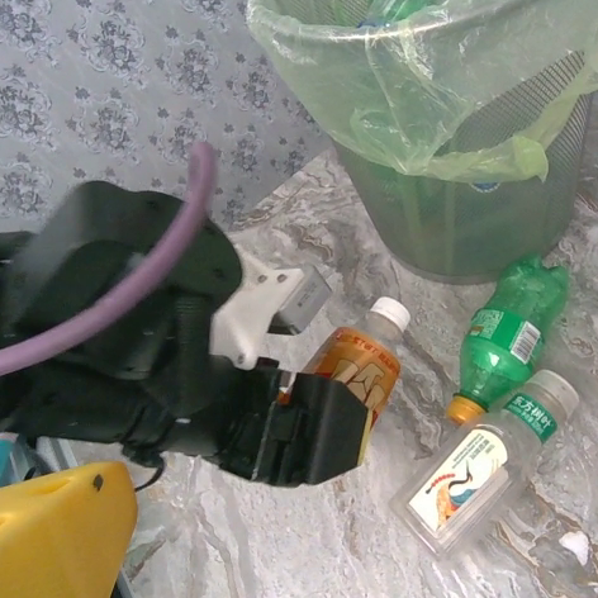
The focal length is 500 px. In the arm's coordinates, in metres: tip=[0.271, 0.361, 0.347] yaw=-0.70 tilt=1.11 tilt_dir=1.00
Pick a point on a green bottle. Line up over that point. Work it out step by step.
Green bottle: pixel (503, 343)
Going straight down, the gripper lands: below the picture
Offset right in the picture ~ 0.036 m
Offset up in the picture ~ 0.177 m
Picture right, in the arm's axes = (cos(yaw), sin(yaw)) = (cos(-0.70), sin(-0.70)) = (0.765, -0.644)
Picture up, in the arm's axes = (-sin(yaw), cos(yaw)) = (0.644, 0.765)
Move = offset right * picture right + offset up * picture up = 0.036 * (0.765, -0.644) + 0.177 * (0.644, 0.765) = (0.142, 0.112) m
Goal = tip + move = (0.271, 0.361) + (0.142, 0.112) = (0.413, 0.473) m
Distance to move = sqrt(0.142**2 + 0.112**2) = 0.181 m
Lined up before the move (within 0.02 m)? 0.181 >= 0.02, so no
